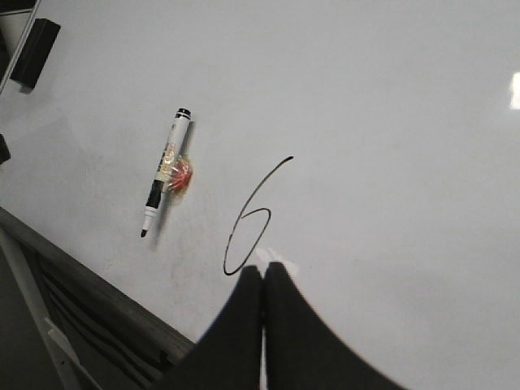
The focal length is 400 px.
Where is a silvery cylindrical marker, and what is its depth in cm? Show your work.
Location: (171, 154)
Edge pixels: (143, 236), (185, 109)
Apparent size = √((185 - 143)² + (236 - 109)²) = 134 px
True size ≈ 13.8 cm
Depth = focal length × true size / apparent size = 400 × 13.8 / 134 = 41.2 cm
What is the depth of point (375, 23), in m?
0.335
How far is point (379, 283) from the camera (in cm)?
27.3
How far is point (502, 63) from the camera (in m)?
0.266
